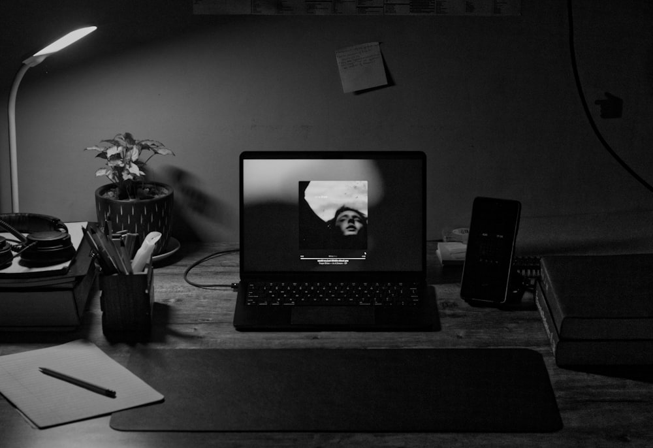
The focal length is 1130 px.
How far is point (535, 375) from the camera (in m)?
1.627
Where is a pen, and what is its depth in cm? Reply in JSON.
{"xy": [79, 383], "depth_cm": 159.0}
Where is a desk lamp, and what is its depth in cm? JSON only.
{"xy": [12, 99], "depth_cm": 197.4}
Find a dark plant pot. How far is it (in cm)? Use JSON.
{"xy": [138, 214], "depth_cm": 194.2}
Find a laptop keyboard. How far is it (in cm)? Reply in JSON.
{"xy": [334, 293], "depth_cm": 183.1}
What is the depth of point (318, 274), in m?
1.892
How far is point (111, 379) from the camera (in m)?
1.611
